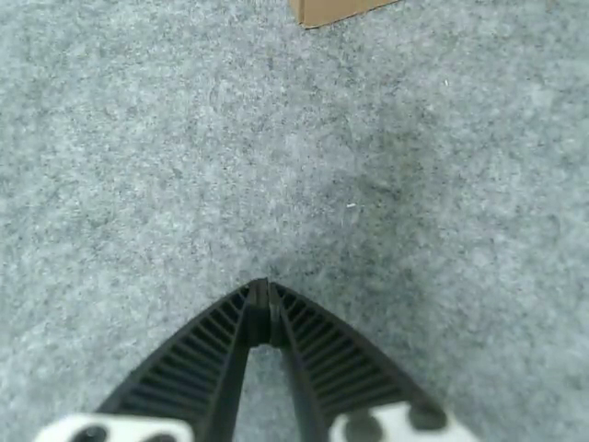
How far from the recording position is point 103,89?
17.9 centimetres

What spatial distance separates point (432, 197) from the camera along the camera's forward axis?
169 mm

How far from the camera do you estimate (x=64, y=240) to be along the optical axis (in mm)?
161

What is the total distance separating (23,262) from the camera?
158mm

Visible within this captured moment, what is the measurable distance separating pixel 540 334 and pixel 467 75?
0.112 meters

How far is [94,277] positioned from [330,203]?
95 millimetres

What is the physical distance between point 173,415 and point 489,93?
0.177m

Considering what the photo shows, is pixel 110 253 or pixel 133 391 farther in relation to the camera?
pixel 110 253

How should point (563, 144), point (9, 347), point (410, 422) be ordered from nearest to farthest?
point (410, 422) < point (9, 347) < point (563, 144)

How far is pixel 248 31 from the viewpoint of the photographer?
18.9 cm

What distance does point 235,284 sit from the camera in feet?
0.516

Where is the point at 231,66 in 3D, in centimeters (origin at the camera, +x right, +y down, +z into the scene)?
(-2.7, -6.8, 18.4)

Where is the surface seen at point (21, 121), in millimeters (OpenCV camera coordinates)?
(-113, -41, 173)

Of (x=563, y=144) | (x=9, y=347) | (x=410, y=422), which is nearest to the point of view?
(x=410, y=422)

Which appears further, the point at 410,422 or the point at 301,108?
the point at 301,108

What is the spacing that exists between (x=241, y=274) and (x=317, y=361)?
0.073 meters

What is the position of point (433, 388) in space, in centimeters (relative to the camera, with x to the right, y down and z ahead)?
(5.0, 6.0, 14.9)

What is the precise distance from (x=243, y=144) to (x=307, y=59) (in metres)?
0.050

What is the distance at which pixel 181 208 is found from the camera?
165mm

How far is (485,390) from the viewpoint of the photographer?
0.149 metres

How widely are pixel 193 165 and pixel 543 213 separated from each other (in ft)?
0.470

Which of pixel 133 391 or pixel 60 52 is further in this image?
pixel 60 52

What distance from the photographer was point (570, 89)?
7.27 inches
